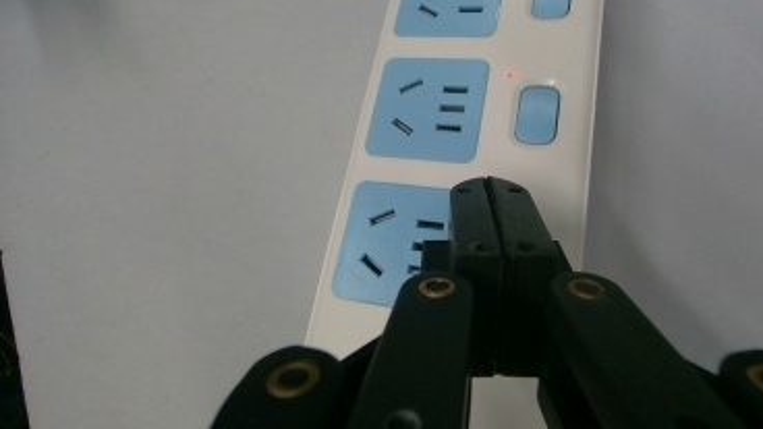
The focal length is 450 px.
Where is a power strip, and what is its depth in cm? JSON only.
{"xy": [498, 46], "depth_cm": 13.7}
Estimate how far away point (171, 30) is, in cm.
22.2
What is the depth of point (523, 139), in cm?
12.6
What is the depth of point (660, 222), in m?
0.137
